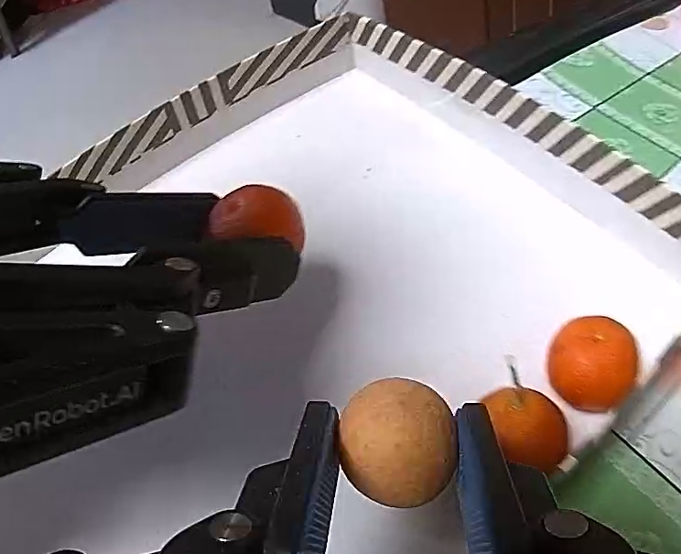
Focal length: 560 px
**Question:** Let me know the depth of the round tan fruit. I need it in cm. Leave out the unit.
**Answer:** 10.6

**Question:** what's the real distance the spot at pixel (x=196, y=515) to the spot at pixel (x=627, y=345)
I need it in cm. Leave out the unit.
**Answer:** 14.7

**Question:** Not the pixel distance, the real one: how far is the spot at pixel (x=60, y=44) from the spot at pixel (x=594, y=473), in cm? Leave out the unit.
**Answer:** 333.6

